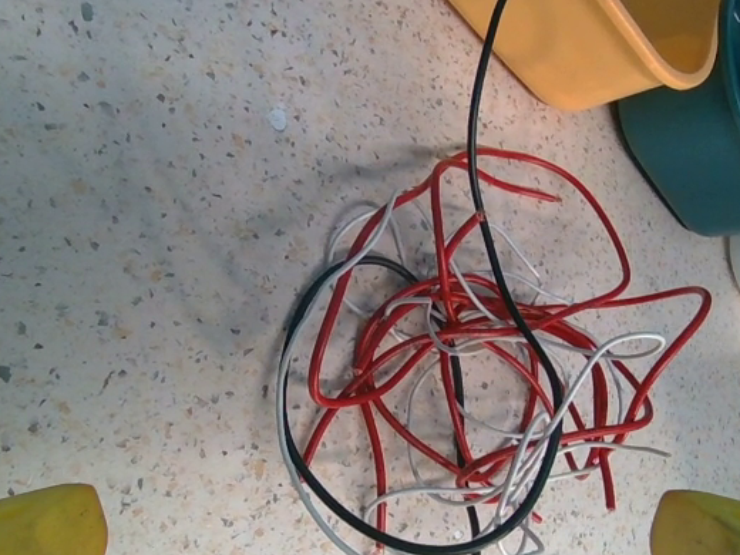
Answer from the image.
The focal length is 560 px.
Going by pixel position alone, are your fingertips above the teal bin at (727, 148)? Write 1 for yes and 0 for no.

0

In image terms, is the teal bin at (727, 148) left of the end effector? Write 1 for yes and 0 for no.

0

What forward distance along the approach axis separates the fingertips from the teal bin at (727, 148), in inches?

9.0 in

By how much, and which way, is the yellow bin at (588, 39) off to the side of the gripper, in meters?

Right by 0.086 m

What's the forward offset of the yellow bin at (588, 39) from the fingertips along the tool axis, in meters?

0.189 m

